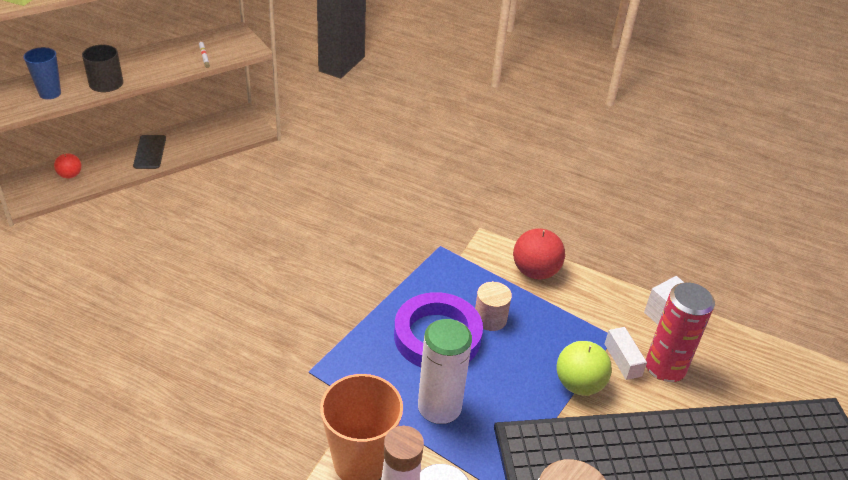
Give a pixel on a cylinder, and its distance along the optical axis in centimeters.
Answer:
(493, 305), 112.3 centimeters

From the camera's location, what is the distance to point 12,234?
2.248 m

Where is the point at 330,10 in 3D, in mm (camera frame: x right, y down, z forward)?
(-290, -712, 2724)

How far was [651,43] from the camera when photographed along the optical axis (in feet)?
10.423

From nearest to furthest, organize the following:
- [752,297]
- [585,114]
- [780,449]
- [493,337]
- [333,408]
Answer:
[333,408]
[780,449]
[493,337]
[752,297]
[585,114]

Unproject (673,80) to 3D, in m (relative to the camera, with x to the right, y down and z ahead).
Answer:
(0.852, -0.545, 2.999)

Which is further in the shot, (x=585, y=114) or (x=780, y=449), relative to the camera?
(x=585, y=114)

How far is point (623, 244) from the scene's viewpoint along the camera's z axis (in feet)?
7.763

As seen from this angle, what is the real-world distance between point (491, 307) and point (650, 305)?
8.90 inches

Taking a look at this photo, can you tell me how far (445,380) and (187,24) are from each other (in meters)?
2.435

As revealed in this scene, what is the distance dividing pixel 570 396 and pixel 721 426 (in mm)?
179

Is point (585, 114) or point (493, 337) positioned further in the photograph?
point (585, 114)

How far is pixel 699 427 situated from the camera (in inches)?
40.92

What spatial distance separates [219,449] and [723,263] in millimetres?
1376

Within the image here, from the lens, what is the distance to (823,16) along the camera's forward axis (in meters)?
3.416

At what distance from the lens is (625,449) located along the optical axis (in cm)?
101.0

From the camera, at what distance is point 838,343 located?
2149 millimetres

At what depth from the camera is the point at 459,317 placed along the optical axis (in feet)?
3.782
